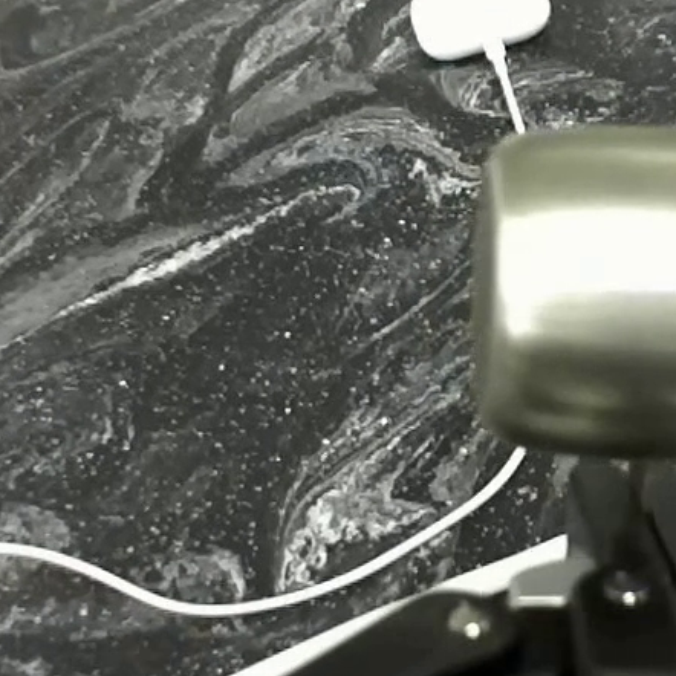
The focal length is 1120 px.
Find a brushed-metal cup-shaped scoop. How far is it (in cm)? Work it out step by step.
Location: (601, 280)
Edge pixels: (602, 126), (602, 455)
Apparent size = 455 - 126 = 329 px
Real size: about 3.8 cm
Depth = focal length * real size / apparent size = 1120 * 3.8 / 329 = 12.9 cm
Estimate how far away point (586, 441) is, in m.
0.129
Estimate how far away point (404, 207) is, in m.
0.447
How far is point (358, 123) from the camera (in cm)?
48.5
